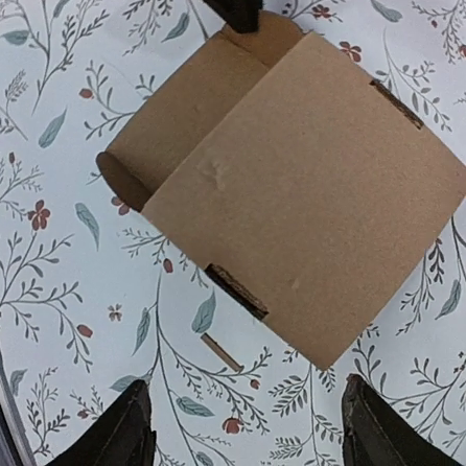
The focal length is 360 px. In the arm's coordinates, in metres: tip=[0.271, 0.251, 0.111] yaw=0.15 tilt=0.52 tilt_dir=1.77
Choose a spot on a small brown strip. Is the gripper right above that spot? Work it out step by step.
Small brown strip: at (211, 343)
Where the gripper would land: (250, 321)
Gap right in the image ≈ -0.023 m
Gap up in the image ≈ -0.014 m
Image right, in the arm's axes = (cos(yaw), sin(yaw)) = (cos(0.15), sin(0.15)) = (0.989, 0.149)
Image up, in the arm's axes = (-sin(yaw), cos(yaw)) = (-0.149, 0.989)
Move = gap right * image right + gap up * image up = -0.023 * (0.989, 0.149) + (-0.014) * (-0.149, 0.989) = (-0.021, -0.017) m
Goal = tip + move = (0.271, 0.251) + (-0.021, -0.017) = (0.250, 0.234) m
Distance to move = sqrt((-0.021)^2 + (-0.017)^2) = 0.027 m
Lined up (within 0.02 m)? 0.027 >= 0.02, so no
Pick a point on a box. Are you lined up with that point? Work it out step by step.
Box: at (301, 186)
Where the gripper would land: (250, 321)
Gap right in the image ≈ 0.021 m
Gap up in the image ≈ 0.065 m
Image right, in the arm's axes = (cos(yaw), sin(yaw)) = (cos(0.15), sin(0.15)) = (0.989, 0.149)
Image up, in the arm's axes = (-sin(yaw), cos(yaw)) = (-0.149, 0.989)
Move = gap right * image right + gap up * image up = 0.021 * (0.989, 0.149) + 0.065 * (-0.149, 0.989) = (0.011, 0.067) m
Goal = tip + move = (0.271, 0.251) + (0.011, 0.067) = (0.282, 0.318) m
Distance to move = sqrt(0.011^2 + 0.067^2) = 0.068 m
Lined up (within 0.02 m)? 0.068 >= 0.02, so no
